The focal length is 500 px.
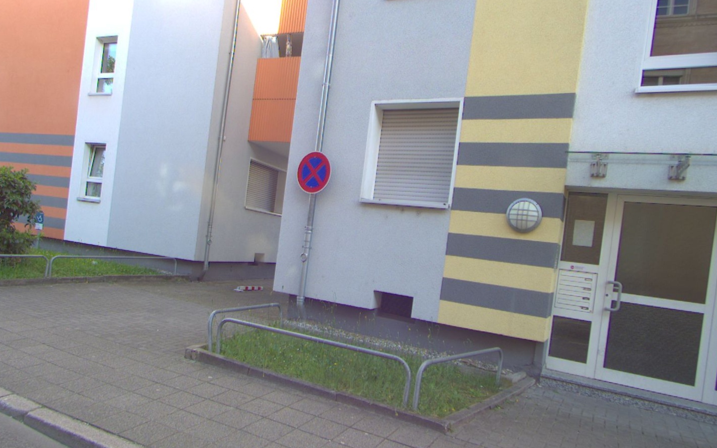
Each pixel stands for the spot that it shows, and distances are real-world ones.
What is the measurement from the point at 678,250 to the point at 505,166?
3.32 metres

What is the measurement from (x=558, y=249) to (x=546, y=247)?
0.43ft

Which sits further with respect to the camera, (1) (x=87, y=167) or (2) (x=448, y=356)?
(1) (x=87, y=167)

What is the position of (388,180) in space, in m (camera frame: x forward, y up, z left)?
(7.16, 0.59, -0.41)

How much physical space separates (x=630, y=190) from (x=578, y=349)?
73.6 inches

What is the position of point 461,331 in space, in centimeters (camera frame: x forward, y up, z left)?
(638, -132, -131)

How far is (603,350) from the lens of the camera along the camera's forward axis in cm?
597

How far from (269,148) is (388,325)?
8.28 m

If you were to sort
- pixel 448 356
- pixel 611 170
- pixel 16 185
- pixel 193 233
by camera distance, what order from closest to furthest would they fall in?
1. pixel 611 170
2. pixel 448 356
3. pixel 16 185
4. pixel 193 233

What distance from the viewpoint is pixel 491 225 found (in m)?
6.23

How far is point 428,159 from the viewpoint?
6.96 metres

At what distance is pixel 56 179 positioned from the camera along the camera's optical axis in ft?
43.9

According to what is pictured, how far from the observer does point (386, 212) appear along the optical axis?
6816 millimetres

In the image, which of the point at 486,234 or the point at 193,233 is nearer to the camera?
the point at 486,234

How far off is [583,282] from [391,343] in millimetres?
2449

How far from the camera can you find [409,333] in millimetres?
6667

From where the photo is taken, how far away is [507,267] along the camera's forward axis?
240 inches

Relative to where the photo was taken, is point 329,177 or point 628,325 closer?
point 628,325

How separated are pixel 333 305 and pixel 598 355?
3.42 meters

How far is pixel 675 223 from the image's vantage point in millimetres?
7212

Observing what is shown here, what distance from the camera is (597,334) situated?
6.01 meters

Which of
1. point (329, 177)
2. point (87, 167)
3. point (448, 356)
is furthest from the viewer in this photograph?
point (87, 167)

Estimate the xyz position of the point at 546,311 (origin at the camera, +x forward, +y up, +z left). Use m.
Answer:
(5.85, -0.98, -2.14)
